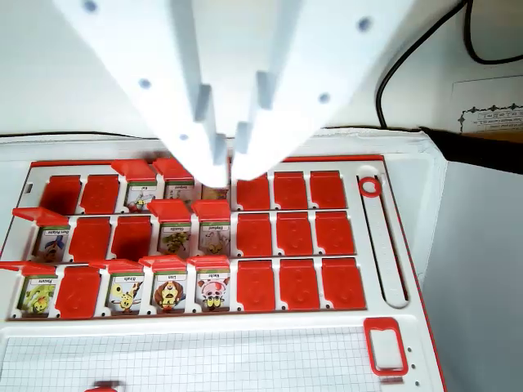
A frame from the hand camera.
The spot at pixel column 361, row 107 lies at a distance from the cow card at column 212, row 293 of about 20 cm.
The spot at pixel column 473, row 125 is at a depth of 26 cm.
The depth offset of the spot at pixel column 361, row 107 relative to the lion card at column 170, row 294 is 5 cm.
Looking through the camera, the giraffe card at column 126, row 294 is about 21 cm away.
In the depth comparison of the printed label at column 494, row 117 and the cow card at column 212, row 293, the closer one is the cow card.
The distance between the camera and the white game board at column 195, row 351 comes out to 19 cm.
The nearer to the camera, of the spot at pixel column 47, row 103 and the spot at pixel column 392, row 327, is the spot at pixel column 392, row 327.
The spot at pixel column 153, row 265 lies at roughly 21 cm from the camera.
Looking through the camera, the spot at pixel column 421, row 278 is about 31 cm away.
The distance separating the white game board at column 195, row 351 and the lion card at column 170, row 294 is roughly 4 cm.
